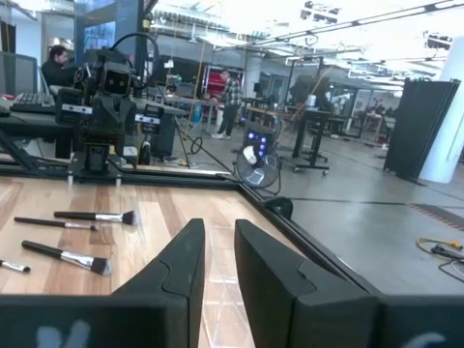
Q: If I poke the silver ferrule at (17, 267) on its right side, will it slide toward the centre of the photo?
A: no
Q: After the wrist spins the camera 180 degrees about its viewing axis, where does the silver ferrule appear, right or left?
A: right
